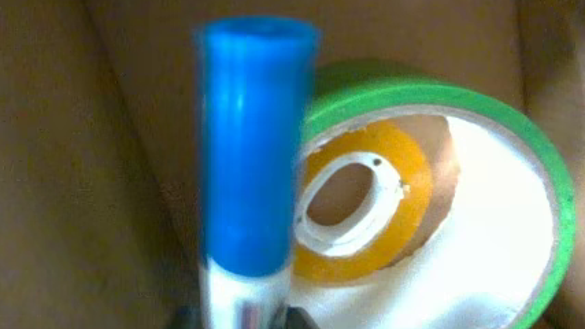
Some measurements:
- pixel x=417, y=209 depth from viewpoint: 6.2 inches
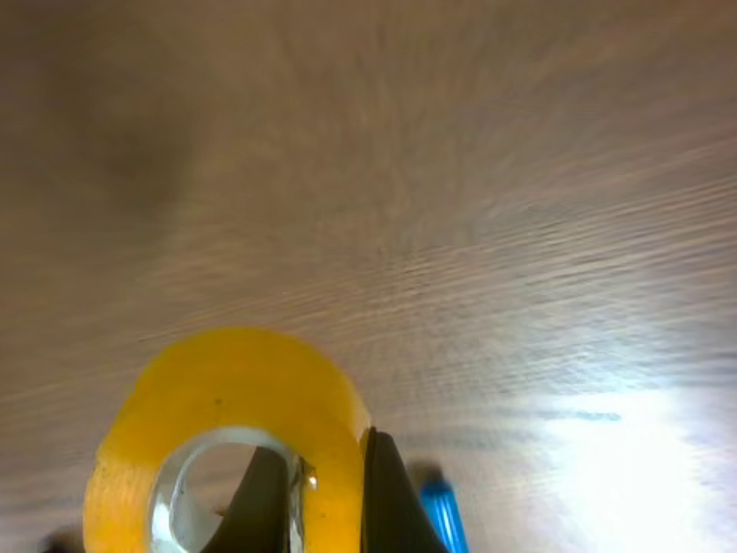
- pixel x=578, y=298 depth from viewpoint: 7.6 inches
